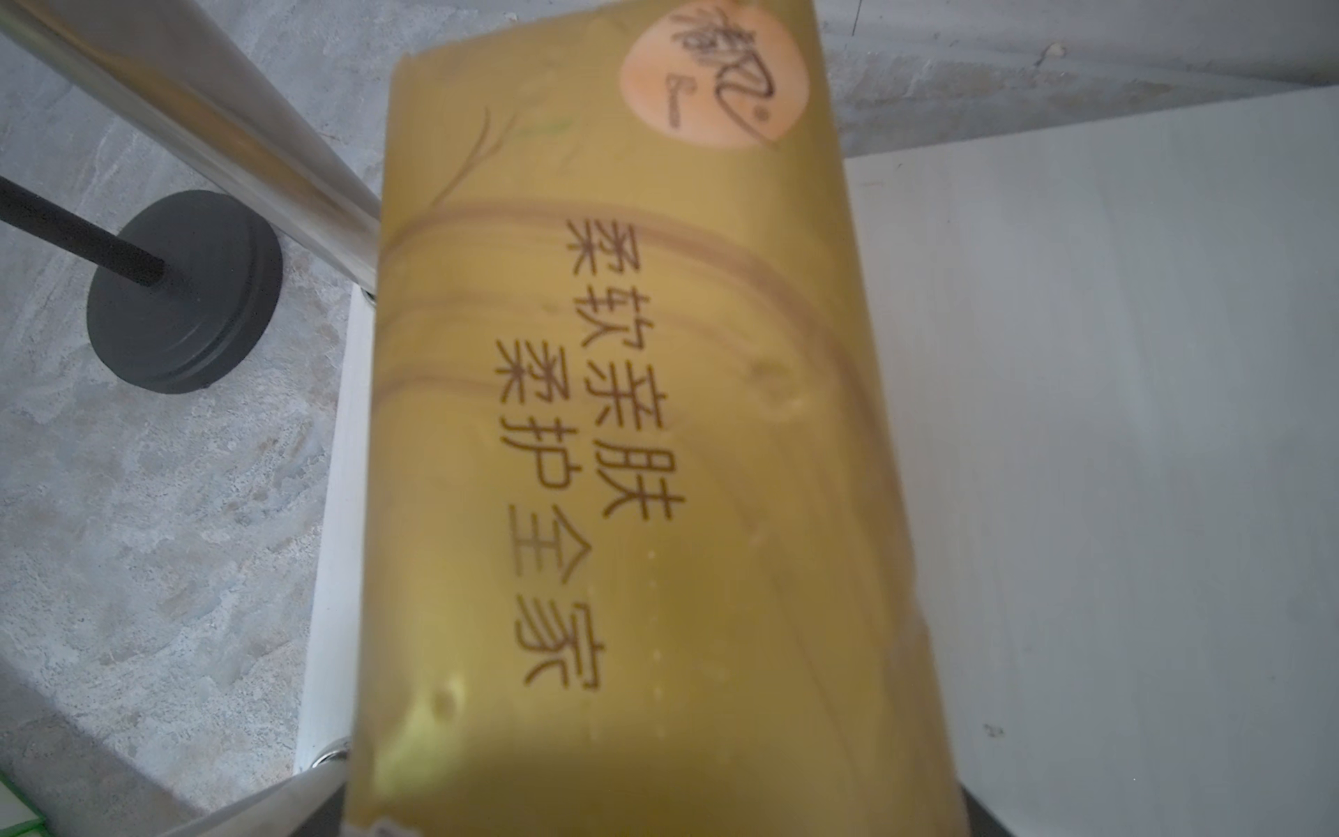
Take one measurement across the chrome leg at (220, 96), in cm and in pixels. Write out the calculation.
Physical span ~ 2.9 cm
Opposite edges: (178, 157), (247, 58)
Apparent span = sqrt((247 - 178)**2 + (157 - 58)**2) = 121 px
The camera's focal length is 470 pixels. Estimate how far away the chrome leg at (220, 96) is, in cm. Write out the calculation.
Distance from the camera = focal length * physical span / apparent span = 470 * 2.9 / 121 = 11.3 cm
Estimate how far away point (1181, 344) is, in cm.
12.2
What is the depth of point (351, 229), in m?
0.145
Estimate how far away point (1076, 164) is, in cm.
13.7
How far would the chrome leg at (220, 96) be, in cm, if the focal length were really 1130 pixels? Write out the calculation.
Distance from the camera = focal length * physical span / apparent span = 1130 * 2.9 / 121 = 27.1 cm
